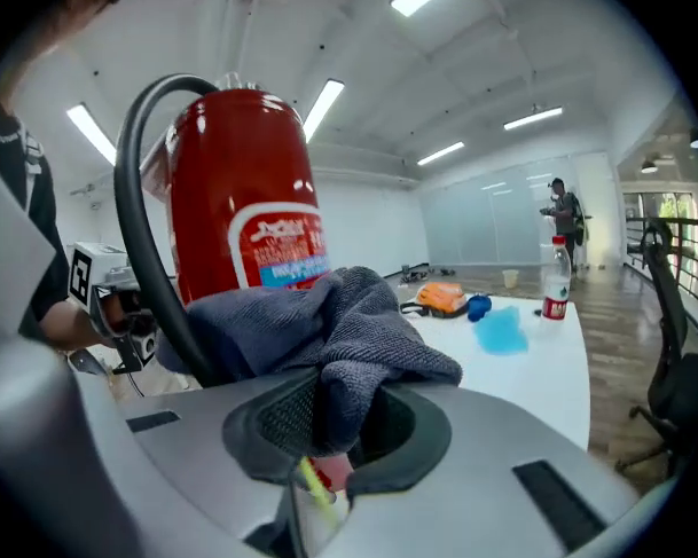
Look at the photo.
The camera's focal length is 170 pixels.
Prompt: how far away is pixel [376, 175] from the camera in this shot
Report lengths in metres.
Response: I'd say 4.02m.

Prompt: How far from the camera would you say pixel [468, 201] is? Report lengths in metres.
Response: I'd estimate 3.88m.

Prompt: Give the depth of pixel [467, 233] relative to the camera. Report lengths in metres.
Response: Close to 4.13m.

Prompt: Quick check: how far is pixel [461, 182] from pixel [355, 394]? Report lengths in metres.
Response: Straight line: 5.53m.

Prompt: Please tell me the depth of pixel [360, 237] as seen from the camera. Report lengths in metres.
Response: Roughly 4.30m from the viewpoint.

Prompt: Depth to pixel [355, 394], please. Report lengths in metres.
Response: 0.07m, roughly.

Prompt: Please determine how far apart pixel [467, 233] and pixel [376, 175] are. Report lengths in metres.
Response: Approximately 2.84m.

